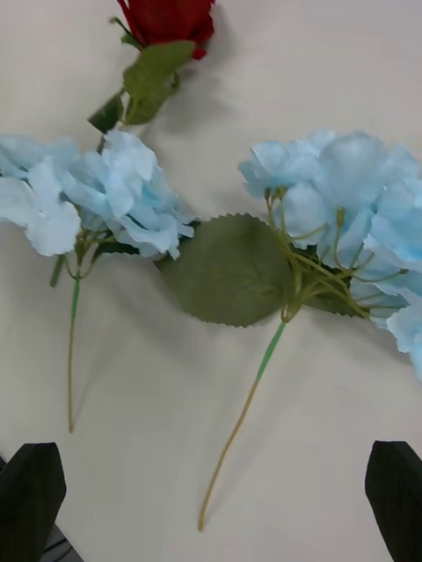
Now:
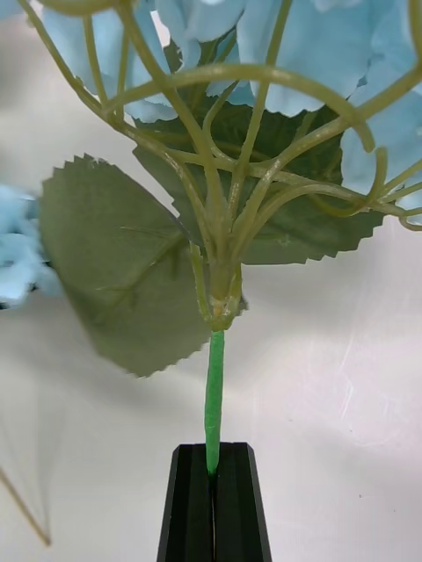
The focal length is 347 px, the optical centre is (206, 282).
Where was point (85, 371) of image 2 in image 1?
[153, 319]
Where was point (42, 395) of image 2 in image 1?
[116, 324]
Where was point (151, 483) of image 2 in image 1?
[163, 415]
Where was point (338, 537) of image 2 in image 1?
[277, 506]
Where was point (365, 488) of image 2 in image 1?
[310, 477]
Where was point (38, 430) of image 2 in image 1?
[101, 347]
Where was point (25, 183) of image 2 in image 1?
[171, 182]
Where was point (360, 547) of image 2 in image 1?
[289, 519]
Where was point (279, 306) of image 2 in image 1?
[302, 326]
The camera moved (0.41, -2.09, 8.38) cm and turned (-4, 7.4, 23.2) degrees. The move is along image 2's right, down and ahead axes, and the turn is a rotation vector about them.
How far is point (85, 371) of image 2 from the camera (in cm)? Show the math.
Match in image 1: (153, 319)
Lens distortion: small
With the camera's turn undone = (153, 319) rotated by (4, -7.4, -23.2) degrees = (122, 323)
Shift in y = 323 - 371 = -48 px
Pixels from centre = 323 - 282 = 41 px
Depth = (focal length * move down - pixels from centre * move ahead) / shift = (347 * (-2.09) - 41 * 8.38) / (-48) = (-725.23 - 343.58) / (-48) = -1068.81 / (-48) = 22.3 cm
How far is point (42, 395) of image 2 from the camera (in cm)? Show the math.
Match in image 1: (116, 324)
Lens distortion: small
With the camera's turn undone = (116, 324) rotated by (4, -7.4, -23.2) degrees = (89, 343)
Shift in y = 343 - 395 = -52 px
Pixels from centre = 343 - 282 = 61 px
Depth = (focal length * move down - pixels from centre * move ahead) / shift = (347 * (-2.09) - 61 * 8.38) / (-52) = (-725.23 - 511.18) / (-52) = -1236.41 / (-52) = 23.8 cm
